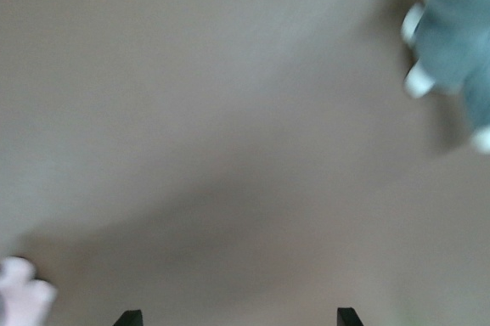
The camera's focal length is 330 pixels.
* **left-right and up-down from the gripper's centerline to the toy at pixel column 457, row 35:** 9.4 inches right and 8.5 inches up
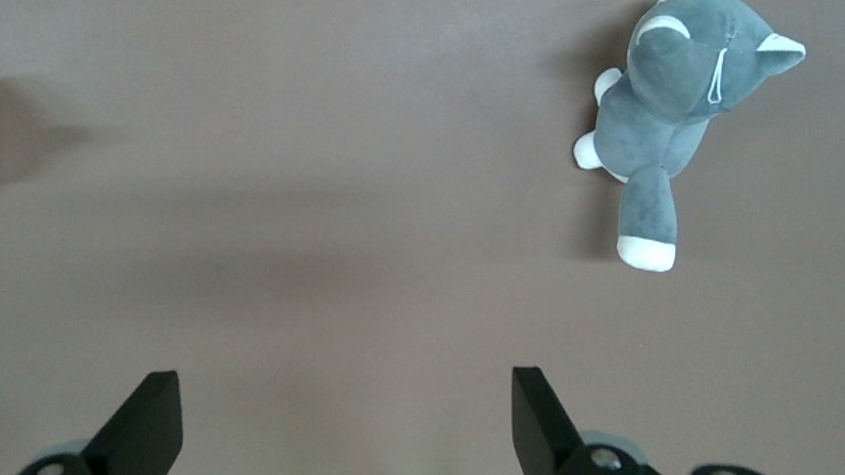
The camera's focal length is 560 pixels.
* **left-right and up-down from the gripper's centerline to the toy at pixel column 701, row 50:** 10.9 inches right and 4.9 inches up
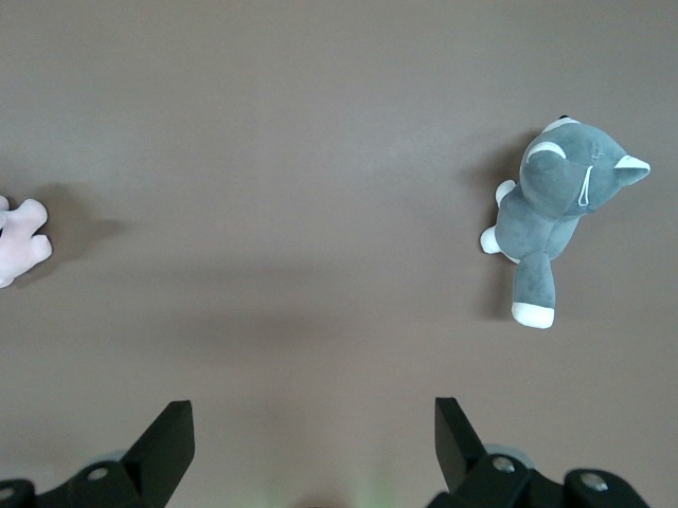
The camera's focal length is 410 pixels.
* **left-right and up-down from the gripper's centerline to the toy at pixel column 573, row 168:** 10.9 inches right and 4.8 inches up
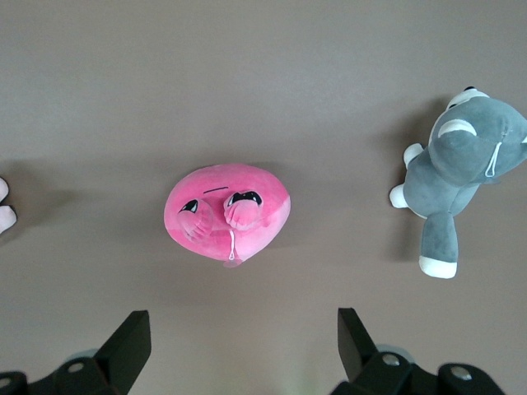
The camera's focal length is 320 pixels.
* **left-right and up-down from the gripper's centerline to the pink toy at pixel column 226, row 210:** 1.3 inches left and 0.8 inches up
